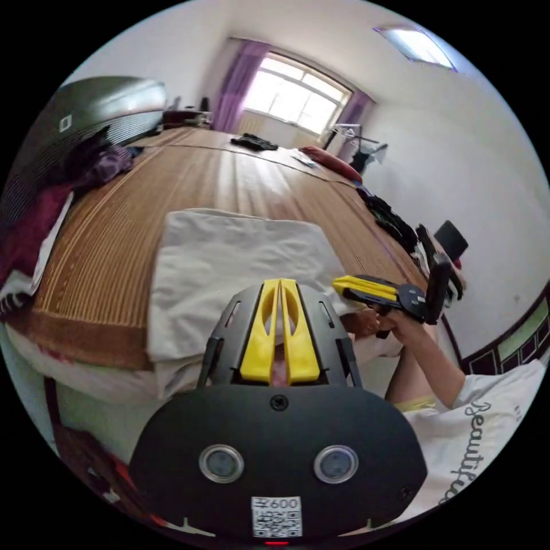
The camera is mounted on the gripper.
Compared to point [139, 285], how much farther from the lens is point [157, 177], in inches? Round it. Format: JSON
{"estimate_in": 9}
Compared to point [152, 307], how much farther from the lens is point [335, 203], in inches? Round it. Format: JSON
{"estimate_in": 27}
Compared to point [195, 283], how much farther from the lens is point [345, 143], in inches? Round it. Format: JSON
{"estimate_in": 99}
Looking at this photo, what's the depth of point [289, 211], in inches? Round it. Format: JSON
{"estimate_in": 24}
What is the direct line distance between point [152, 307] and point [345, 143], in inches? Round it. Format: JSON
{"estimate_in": 176}
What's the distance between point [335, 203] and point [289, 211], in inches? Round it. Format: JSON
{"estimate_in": 18}
